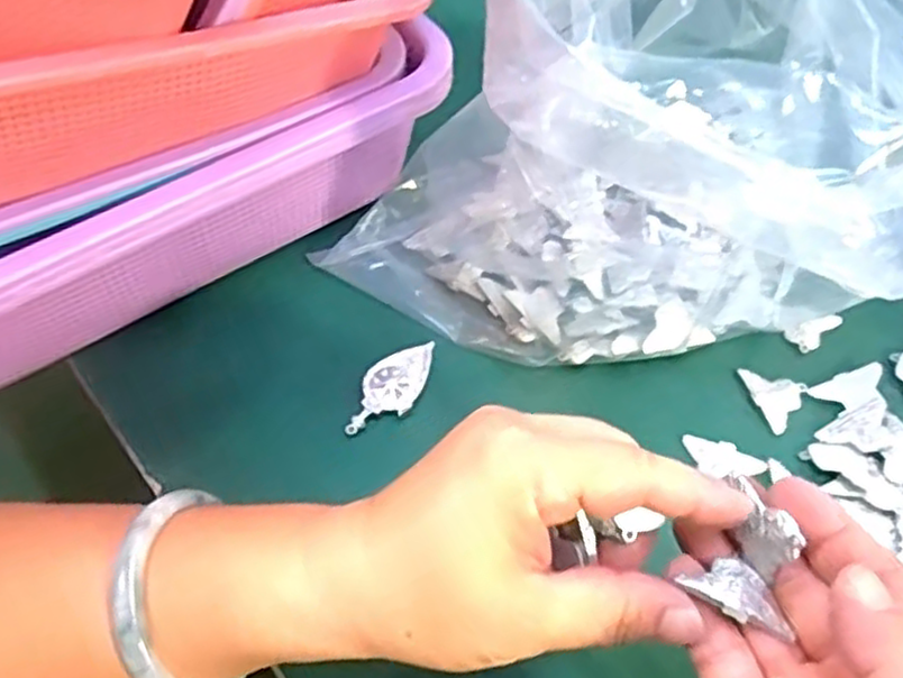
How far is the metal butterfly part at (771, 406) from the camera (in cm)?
37.5
